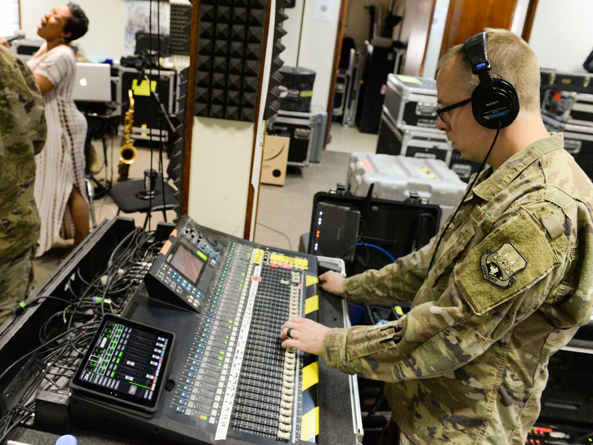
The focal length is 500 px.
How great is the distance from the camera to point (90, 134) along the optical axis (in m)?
3.97

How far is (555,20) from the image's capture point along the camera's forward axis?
18.8ft

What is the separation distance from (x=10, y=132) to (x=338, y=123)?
7.03 meters

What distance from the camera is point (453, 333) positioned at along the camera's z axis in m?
1.00

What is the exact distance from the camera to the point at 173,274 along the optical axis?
4.08ft

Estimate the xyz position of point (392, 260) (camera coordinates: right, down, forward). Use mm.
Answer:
(420, 167, 2167)

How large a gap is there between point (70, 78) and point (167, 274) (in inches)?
86.2

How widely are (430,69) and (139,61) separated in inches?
157

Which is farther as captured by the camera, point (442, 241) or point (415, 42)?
point (415, 42)

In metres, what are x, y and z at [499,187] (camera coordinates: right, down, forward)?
(0.44, -0.08, 1.07)

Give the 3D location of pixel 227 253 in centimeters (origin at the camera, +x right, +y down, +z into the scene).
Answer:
(-21, 9, 152)

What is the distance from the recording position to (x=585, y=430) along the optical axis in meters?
2.15

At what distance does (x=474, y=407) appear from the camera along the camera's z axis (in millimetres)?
1131

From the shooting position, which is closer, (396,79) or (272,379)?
(272,379)

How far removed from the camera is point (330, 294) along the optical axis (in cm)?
156

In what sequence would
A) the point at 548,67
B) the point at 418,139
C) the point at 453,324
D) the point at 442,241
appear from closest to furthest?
the point at 453,324, the point at 442,241, the point at 418,139, the point at 548,67

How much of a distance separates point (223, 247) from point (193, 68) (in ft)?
1.81

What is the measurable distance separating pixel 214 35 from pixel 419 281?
37.1 inches

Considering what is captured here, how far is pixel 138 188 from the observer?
308cm

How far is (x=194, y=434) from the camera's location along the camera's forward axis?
0.91m

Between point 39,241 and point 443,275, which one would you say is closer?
point 443,275

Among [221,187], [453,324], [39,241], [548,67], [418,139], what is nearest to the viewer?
[453,324]

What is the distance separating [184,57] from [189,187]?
520 centimetres
